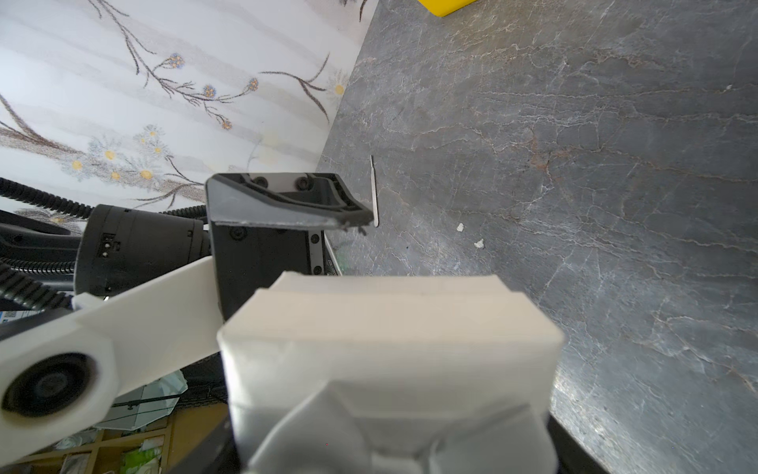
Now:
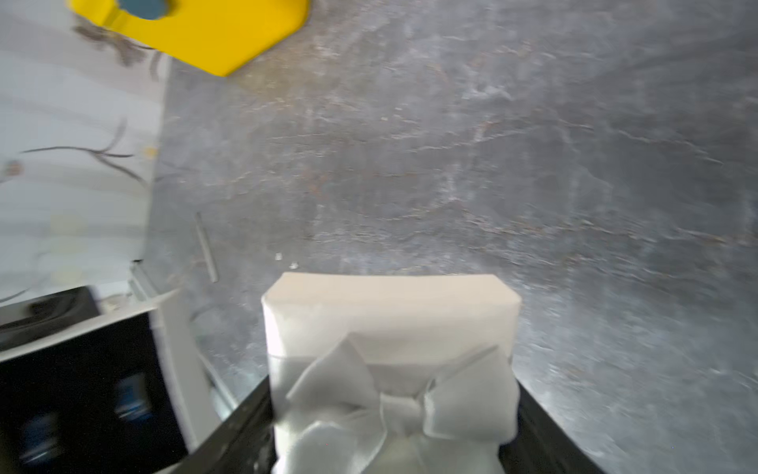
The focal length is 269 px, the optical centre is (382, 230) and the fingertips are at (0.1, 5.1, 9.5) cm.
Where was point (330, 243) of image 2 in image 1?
[546, 237]
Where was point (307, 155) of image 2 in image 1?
[541, 120]
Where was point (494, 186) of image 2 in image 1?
out of view
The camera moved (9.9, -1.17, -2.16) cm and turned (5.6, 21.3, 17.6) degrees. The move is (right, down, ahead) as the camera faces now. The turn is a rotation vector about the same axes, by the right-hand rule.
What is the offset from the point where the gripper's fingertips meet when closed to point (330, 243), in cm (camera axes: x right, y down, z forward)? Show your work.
Same point in image 1: (546, 237)
Lens distortion: small
With the camera's turn undone = (546, 237) rotated by (-5.6, -21.3, -17.6) degrees = (430, 231)
Shift in x = 430 - 330 = 100 px
Pixels from centre = 430 - 382 = 48 px
Depth = (focal length · move right - pixels from centre · move ahead) / shift = (269 · 9.9 - 48 · (-2.16)) / 100 = (2663.1 - (-103.68)) / 100 = 2766.78 / 100 = 27.7 cm
Right of the camera = (x - centre x) · depth / focal length = (330 - 382) · 27.7 / 269 = -5.4 cm
Down from the camera = (y - centre y) · depth / focal length = (243 - 230) · 27.7 / 269 = 1.3 cm
From the fingertips = (right, down, depth) - fingertips = (-5.4, 1.3, 27.7) - (0.1, 5.1, 9.5) = (-5.5, -3.8, 18.2) cm
Would the fingertips close on that exact spot? no
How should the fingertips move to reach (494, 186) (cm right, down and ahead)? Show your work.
Same point in image 1: out of view, so can't triangulate
Estimated depth ≈ 18.9 cm
Right of the camera ≈ 7.9 cm
Down from the camera ≈ -2.9 cm
From the fingertips = (right, down, depth) - fingertips = (7.9, -2.9, 18.9) - (0.1, 5.1, 9.5) = (7.8, -8.0, 9.4) cm
Would the fingertips close on that exact spot? no
